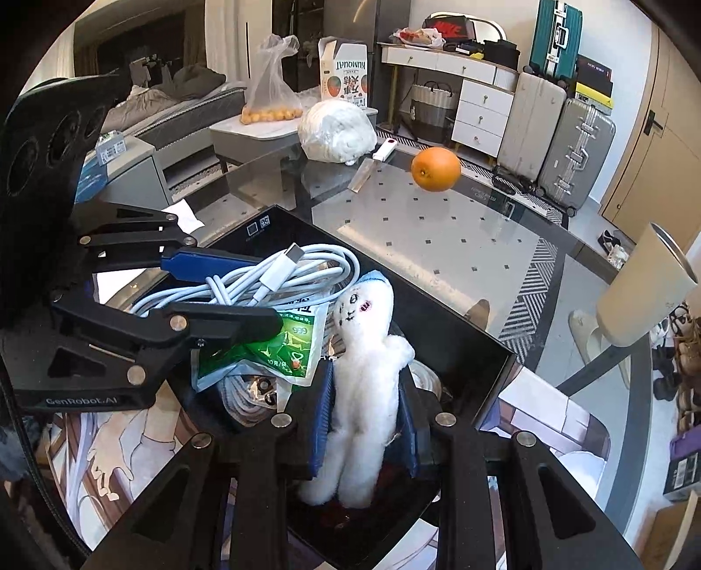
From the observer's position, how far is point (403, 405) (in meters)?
0.09

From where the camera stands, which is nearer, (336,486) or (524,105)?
(336,486)

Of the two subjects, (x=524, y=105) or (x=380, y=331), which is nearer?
(x=380, y=331)

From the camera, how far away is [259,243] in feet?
0.59

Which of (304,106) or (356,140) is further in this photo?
(304,106)

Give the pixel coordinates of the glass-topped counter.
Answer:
(460,245)

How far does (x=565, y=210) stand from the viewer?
126.7 cm

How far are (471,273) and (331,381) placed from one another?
0.20 meters

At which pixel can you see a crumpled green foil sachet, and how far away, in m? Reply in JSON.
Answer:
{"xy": [272, 346], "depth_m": 0.125}

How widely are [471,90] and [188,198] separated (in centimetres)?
175.1

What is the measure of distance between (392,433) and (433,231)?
0.803 feet

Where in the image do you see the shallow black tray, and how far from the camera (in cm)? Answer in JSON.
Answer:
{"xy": [464, 333], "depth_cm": 12.6}

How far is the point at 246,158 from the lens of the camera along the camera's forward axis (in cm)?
85.1

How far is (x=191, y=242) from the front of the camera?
12.1 cm

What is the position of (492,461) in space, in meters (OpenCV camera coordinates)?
(0.039, 0.047, 0.064)

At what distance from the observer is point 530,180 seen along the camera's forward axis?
1.35 m

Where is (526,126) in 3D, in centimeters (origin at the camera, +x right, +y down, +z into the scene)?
(97.6, -106.3, 112.3)

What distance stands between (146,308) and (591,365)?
0.35 metres

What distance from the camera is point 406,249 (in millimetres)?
263

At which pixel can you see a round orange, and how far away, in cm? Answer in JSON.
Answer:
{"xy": [436, 169], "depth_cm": 30.1}

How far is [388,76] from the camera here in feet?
5.09
